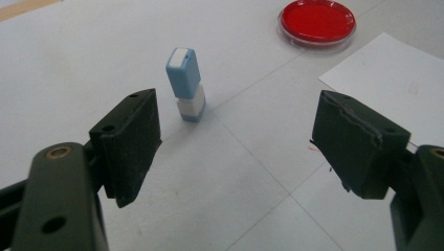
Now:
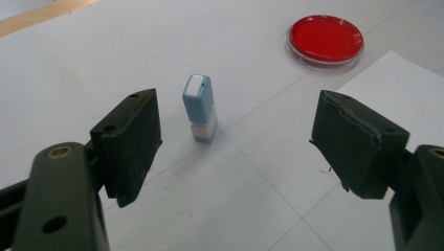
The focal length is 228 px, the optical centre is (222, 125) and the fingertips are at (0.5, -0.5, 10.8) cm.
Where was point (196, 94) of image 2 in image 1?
[179, 66]
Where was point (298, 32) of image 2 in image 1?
[290, 16]
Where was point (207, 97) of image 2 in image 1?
[192, 71]
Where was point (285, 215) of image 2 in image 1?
[272, 192]
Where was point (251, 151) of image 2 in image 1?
[240, 129]
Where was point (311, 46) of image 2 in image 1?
[303, 28]
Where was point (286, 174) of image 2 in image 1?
[274, 151]
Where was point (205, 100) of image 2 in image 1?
[190, 73]
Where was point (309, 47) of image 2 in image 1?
[300, 29]
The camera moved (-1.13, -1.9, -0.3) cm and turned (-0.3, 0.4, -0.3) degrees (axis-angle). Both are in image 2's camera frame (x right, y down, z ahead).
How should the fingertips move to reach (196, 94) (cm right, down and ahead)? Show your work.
Match in image 1: (179, 66)
Lens distortion: small
Corrected for the turn = (179, 66) rotated by (0.3, -0.4, 0.3) degrees = (178, 64)
Shift in y = 64 - 94 = -30 px
Pixels from centre = 64 - 125 = -61 px
Depth = (focal length · move down - pixels from centre · move ahead) / shift = (228 · (-1.9) - (-61) · (-0.3)) / (-30) = (-433.2 - 18.3) / (-30) = -451.5 / (-30) = 15.1 cm
Right of the camera = (x - centre x) · depth / focal length = (196 - 222) · 15.1 / 228 = -1.7 cm
Down from the camera = (y - centre y) · depth / focal length = (94 - 125) · 15.1 / 228 = -2.1 cm
From the fingertips = (right, down, depth) - fingertips = (-1.7, -2.1, 15.1) - (0.5, -0.5, 10.8) = (-2.2, -1.6, 4.3) cm
If I closed now, would that point be between the fingertips? no
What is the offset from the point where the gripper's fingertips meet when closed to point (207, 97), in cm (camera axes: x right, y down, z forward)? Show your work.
Match in image 1: (192, 71)
Lens distortion: small
Corrected for the turn = (192, 71) rotated by (0.3, -0.4, 0.3) degrees = (191, 70)
Shift in y = 70 - 97 = -27 px
Pixels from centre = 70 - 125 = -55 px
Depth = (focal length · move down - pixels from centre · move ahead) / shift = (228 · (-1.9) - (-55) · (-0.3)) / (-27) = (-433.2 - 16.5) / (-27) = -449.7 / (-27) = 16.7 cm
Right of the camera = (x - centre x) · depth / focal length = (207 - 222) · 16.7 / 228 = -1.1 cm
Down from the camera = (y - centre y) · depth / focal length = (97 - 125) · 16.7 / 228 = -2.1 cm
From the fingertips = (right, down, depth) - fingertips = (-1.1, -2.1, 16.7) - (0.5, -0.5, 10.8) = (-1.6, -1.6, 5.9) cm
If I closed now, would that point be between the fingertips? no
